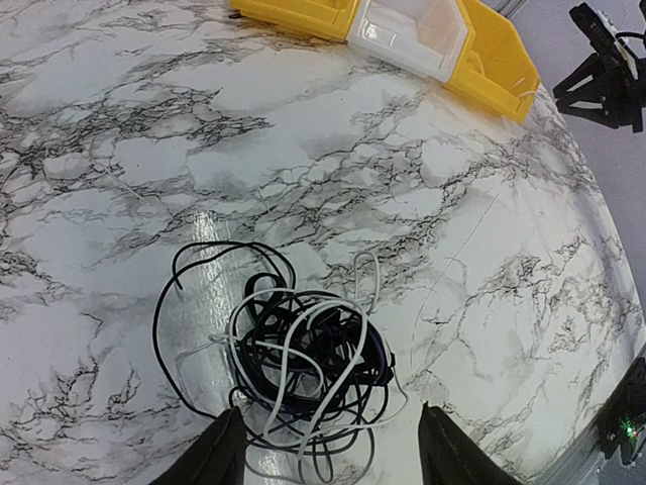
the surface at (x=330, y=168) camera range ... 26.5 centimeters
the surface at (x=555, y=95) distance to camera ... 32.6 centimeters
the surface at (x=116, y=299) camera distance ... 18.0 centimeters
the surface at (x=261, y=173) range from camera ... 24.2 centimeters
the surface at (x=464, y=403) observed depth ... 23.8 centimeters
